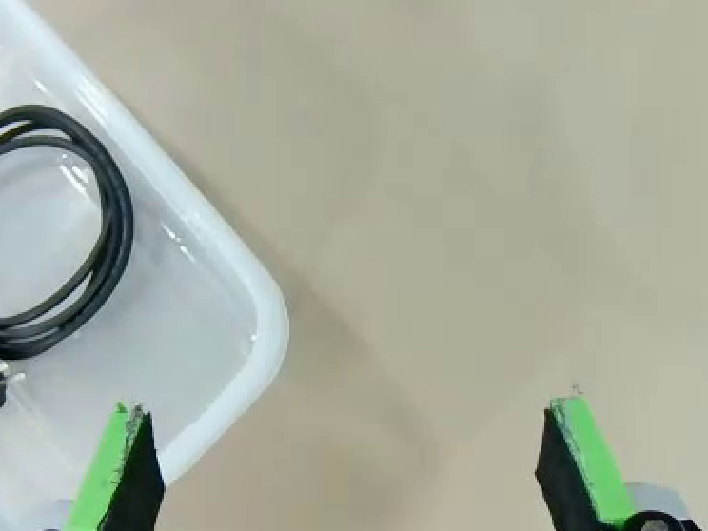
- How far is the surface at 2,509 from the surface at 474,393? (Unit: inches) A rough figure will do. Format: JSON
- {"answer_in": 11}
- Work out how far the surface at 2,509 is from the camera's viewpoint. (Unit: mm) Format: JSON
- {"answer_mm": 356}
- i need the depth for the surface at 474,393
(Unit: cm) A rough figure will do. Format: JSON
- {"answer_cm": 37}
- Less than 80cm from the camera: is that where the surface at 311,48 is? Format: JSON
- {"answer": true}
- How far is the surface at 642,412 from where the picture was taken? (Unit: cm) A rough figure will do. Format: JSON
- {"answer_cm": 37}
